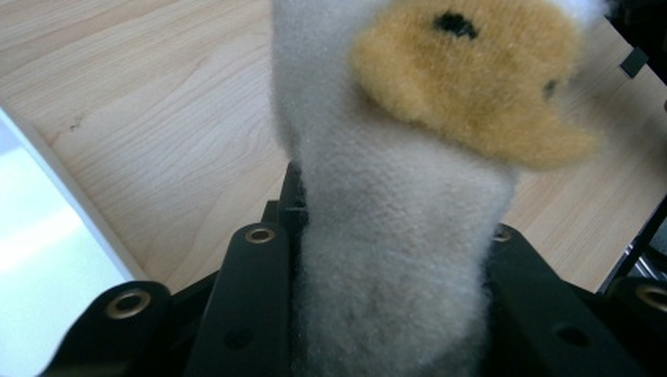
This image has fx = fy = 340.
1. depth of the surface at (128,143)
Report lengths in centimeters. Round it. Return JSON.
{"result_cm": 23}
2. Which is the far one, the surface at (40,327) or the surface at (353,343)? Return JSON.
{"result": "surface at (40,327)"}
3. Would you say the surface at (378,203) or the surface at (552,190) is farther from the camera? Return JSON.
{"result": "surface at (552,190)"}
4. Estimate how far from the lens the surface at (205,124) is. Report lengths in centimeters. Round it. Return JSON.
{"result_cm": 25}
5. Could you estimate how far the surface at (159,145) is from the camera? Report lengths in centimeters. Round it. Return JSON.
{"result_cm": 24}
